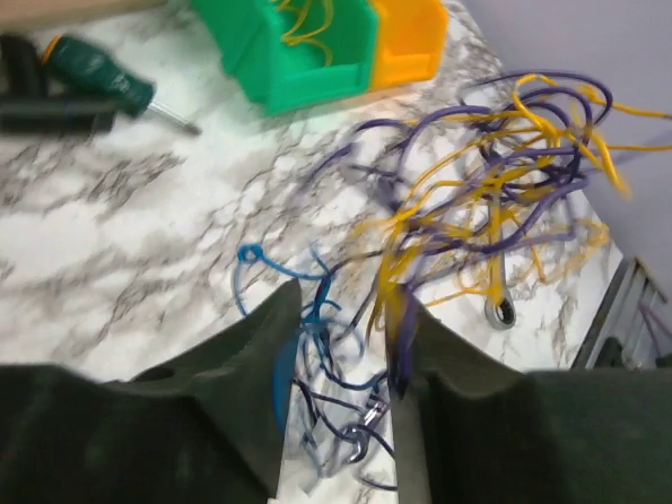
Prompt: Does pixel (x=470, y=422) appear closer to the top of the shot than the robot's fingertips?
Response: no

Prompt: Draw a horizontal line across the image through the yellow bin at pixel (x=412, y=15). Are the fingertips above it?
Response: no

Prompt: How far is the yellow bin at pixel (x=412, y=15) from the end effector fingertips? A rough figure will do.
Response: 42 cm

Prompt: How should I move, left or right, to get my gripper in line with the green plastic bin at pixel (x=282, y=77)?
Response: left

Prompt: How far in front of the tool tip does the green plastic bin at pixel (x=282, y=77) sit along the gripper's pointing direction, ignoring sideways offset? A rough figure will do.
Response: 22 cm

